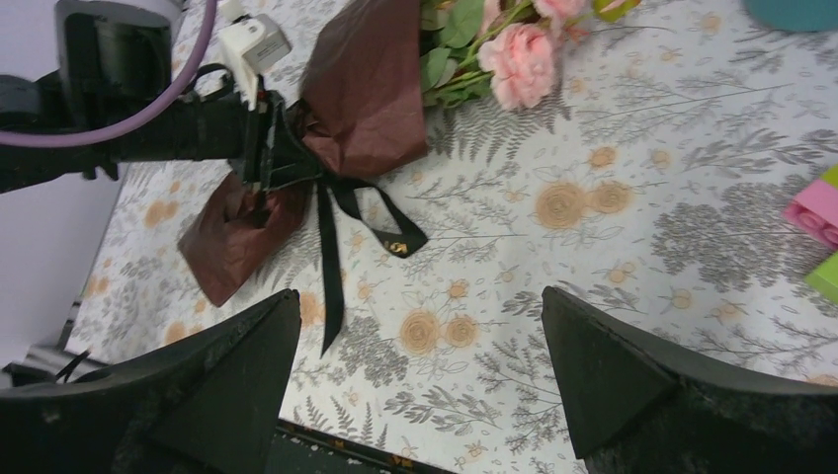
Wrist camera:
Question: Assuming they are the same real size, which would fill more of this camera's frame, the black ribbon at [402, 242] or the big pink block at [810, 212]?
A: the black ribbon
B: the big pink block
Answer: B

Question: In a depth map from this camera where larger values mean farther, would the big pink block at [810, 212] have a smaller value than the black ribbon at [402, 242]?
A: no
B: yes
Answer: B

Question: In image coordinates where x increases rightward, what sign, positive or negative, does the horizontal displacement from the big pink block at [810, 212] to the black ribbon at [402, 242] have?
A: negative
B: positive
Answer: A

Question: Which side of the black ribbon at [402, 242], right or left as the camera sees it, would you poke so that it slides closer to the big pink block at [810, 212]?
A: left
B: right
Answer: A

